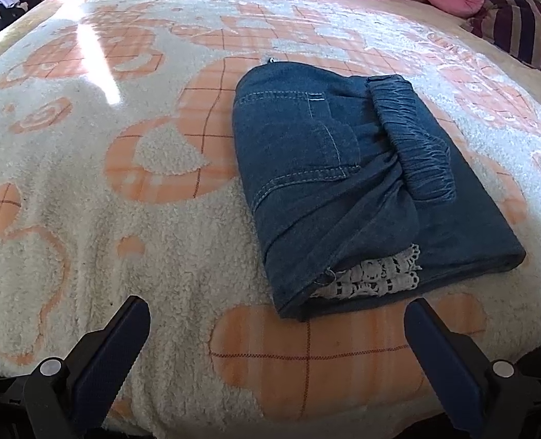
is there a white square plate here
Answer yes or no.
No.

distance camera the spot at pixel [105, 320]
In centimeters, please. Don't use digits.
Fourteen centimetres.

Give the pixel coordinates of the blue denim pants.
[347, 179]

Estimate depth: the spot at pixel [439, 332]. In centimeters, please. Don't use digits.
Eight centimetres.

